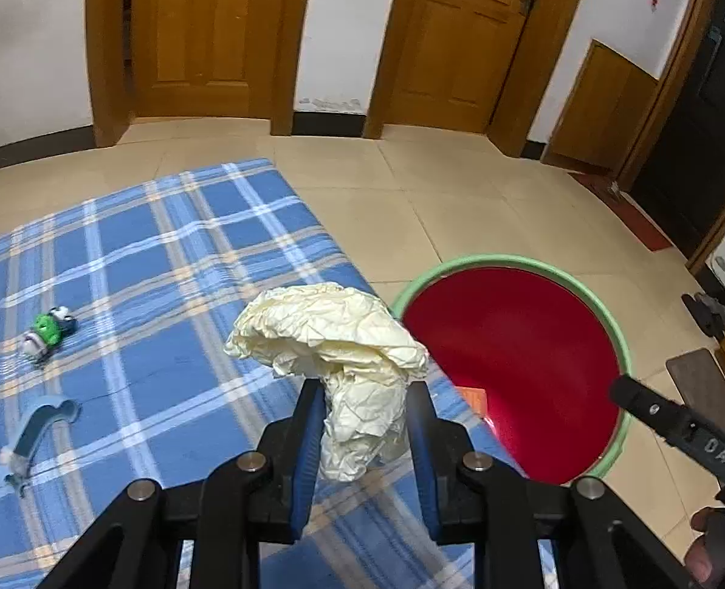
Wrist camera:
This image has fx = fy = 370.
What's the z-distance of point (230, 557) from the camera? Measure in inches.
Looks like 1.9 in.
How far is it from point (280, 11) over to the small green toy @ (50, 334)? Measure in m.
~1.751 m
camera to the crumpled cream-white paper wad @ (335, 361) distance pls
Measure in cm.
Close to 10.8 cm.
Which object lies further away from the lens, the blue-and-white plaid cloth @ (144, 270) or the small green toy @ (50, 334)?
The farther one is the blue-and-white plaid cloth.
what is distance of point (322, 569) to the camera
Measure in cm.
Depth: 14.3 cm.
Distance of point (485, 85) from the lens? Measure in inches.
The camera is 74.8 in from point (485, 85).
